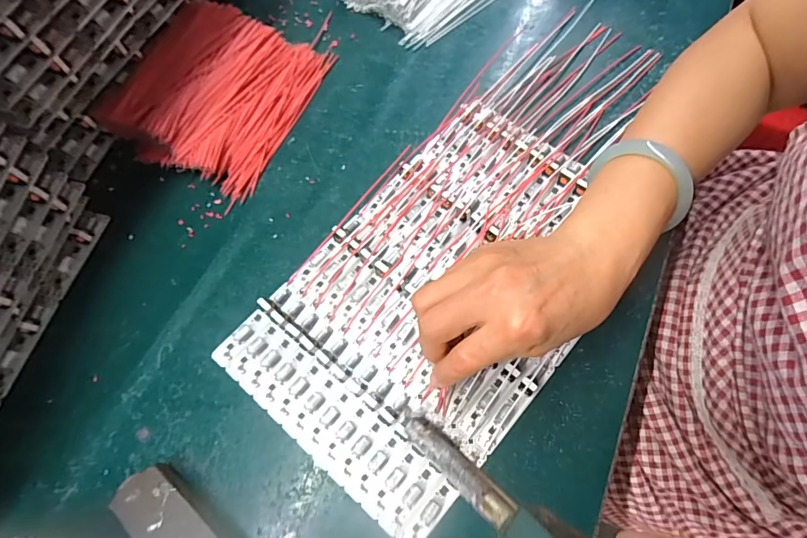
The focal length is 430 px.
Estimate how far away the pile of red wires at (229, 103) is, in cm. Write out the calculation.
Edges: (324, 23), (220, 188)
True size ≈ 16.6 cm
Apparent size = √((324 − 220)² + (188 − 23)²) = 195 px
Distance = focal length × true size / apparent size = 430 × 16.6 / 195 = 36.6 cm
